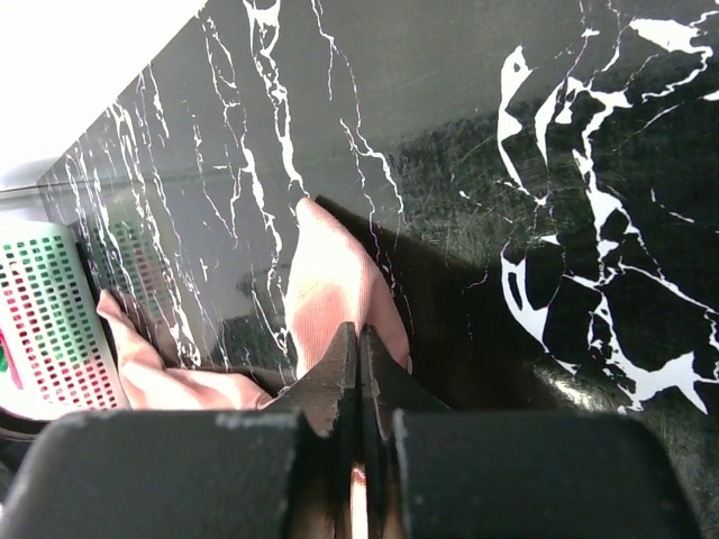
For this image, is the camera closer to pixel [522, 404] or not, when compared with pixel [218, 309]?

Yes

Please tell me the depth of pixel [544, 390] as seen from the camera.

13.0 cm

What's the distance to pixel [308, 138] from the camera position?

17.7 cm

What's the 3D distance pixel [218, 309] to pixel [418, 197]?

19.4 cm

depth from camera for pixel [669, 182]

9.3 cm

Guess how far pixel [669, 93] is from the lens.

8.9 cm

How far would I have to move to get from pixel [669, 182] to pixel [308, 138] in a straight line?

12.6 cm

Please tell me the depth of pixel [418, 197] as seen from the camera.

14.4 cm

